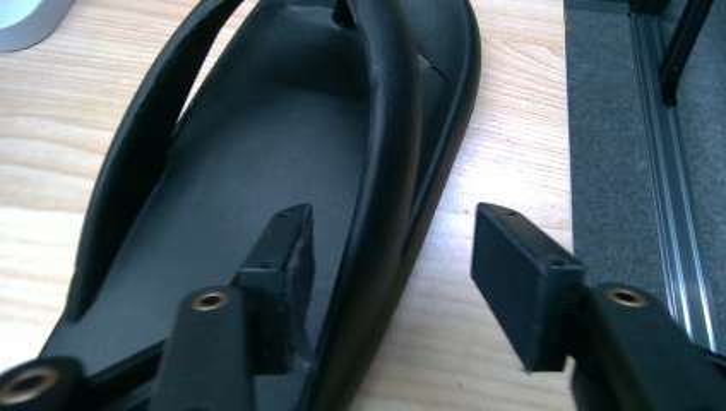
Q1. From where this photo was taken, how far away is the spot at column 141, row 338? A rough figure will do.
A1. 119 millimeters

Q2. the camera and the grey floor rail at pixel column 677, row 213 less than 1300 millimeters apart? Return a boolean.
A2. True

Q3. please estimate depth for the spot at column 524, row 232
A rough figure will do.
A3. 82 millimeters

